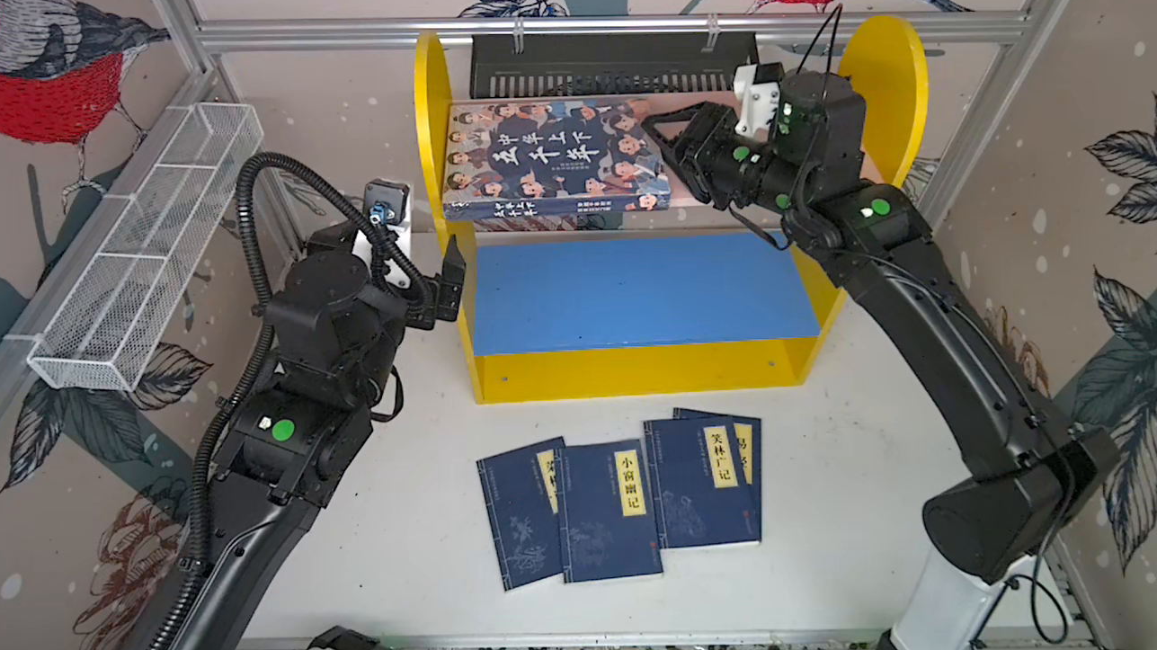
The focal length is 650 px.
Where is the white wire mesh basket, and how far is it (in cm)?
(111, 325), 71.5 cm
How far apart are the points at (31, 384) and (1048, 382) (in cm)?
123.5
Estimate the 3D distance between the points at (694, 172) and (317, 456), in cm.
41.6
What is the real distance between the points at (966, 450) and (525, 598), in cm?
55.5
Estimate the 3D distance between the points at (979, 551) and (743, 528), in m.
0.39
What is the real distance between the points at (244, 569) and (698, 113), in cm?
52.9
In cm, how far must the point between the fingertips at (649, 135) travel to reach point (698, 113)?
8.6
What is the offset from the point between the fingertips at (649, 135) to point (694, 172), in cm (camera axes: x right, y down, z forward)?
3.5, 5.4, -7.7
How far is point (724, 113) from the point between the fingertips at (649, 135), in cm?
11.3
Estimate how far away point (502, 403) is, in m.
0.99
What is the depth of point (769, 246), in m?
0.63
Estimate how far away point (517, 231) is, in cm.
125.6
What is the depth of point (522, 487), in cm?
91.4
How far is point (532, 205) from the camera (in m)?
0.67
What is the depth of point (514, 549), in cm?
85.6
